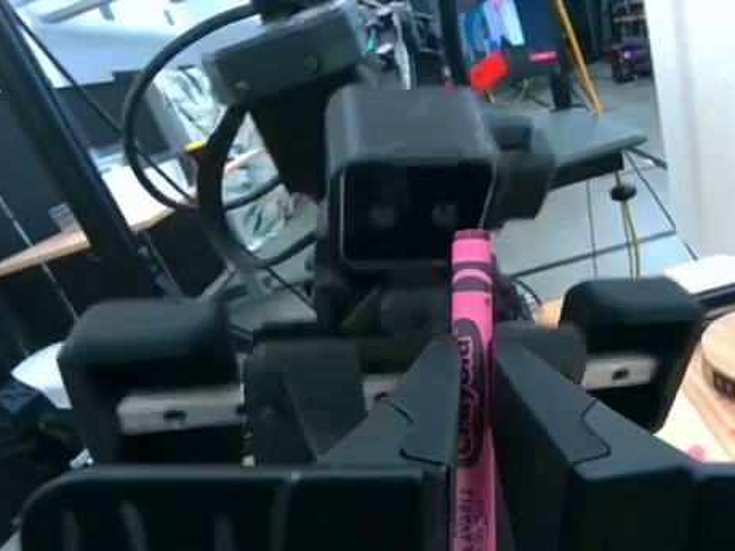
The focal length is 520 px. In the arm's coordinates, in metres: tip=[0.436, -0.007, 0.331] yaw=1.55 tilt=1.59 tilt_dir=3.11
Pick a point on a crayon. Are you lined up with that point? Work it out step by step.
Crayon: at (471, 301)
Spot straight below the gripper: (477, 355)
Gap right in the picture ≈ 0.002 m
Gap up in the picture ≈ -0.003 m
Picture right, in the arm's axes = (cos(yaw), sin(yaw)) = (cos(1.55), sin(1.55)) = (0.021, 1.000)
Picture up, in the arm's axes = (-sin(yaw), cos(yaw)) = (-1.000, 0.021)
Move = gap right * picture right + gap up * picture up = 0.002 * (0.021, 1.000) + (-0.003) * (-1.000, 0.021) = (0.003, 0.002) m
New position = tip + move = (0.436, -0.007) + (0.003, 0.002) = (0.439, -0.005) m
Length of the move = sqrt(0.003^2 + 0.002^2) = 0.004 m
Lined up (within 0.02 m)? 0.004 < 0.02, so yes
